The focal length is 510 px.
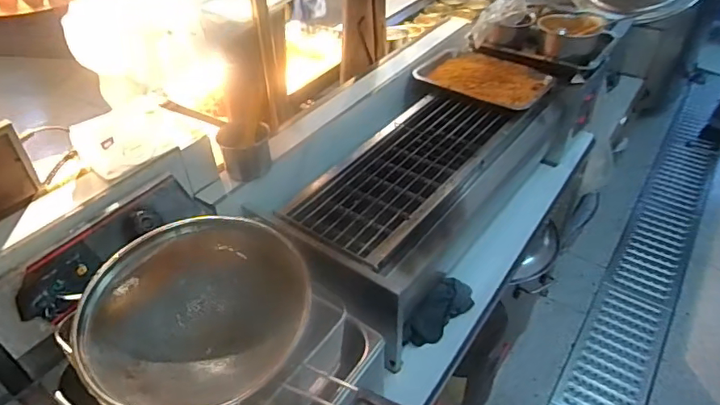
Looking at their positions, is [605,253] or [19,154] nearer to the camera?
[19,154]

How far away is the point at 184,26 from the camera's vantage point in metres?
1.66

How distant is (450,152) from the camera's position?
40.59 inches

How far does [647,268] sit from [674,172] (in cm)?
73.1

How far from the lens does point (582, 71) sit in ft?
3.91

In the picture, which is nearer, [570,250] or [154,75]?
[154,75]

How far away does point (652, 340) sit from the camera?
1730 mm

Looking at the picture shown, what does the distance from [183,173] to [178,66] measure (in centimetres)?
96.8

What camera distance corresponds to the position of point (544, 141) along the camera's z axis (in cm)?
124.1

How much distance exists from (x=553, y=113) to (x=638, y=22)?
126.7cm

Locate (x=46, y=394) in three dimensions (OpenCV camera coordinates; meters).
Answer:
(-0.395, 0.242, 0.637)

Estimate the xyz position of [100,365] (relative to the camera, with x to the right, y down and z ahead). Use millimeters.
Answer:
(-299, 187, 582)

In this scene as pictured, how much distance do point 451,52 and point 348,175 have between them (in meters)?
0.51

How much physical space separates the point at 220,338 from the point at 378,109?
0.67 m

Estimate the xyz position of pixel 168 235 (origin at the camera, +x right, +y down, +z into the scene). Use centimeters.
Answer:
(-25.7, 4.4, 67.8)

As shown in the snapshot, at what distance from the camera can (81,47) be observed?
4.872ft

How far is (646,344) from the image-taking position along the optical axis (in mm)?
1729

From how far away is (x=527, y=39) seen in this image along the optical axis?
1302 mm

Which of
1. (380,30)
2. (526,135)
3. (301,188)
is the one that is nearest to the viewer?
(301,188)

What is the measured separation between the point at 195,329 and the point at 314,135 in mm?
502

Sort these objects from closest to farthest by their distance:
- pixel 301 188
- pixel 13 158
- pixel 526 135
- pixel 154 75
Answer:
pixel 13 158
pixel 301 188
pixel 526 135
pixel 154 75

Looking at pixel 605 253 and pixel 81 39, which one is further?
pixel 605 253

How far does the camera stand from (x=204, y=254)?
718mm
